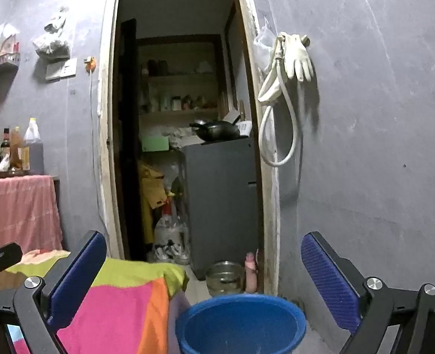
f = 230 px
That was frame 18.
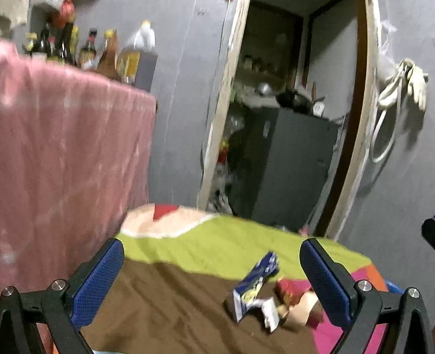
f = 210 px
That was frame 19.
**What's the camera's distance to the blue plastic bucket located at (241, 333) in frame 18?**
0.52 metres

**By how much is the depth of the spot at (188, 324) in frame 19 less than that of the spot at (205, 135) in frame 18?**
1.38 metres

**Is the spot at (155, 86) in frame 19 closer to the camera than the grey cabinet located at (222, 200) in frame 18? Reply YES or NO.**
YES

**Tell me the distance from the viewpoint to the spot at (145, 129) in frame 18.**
2.10 metres

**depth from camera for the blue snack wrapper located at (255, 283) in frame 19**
0.24 metres

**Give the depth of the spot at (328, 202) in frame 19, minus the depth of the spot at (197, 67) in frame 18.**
-1.16 metres

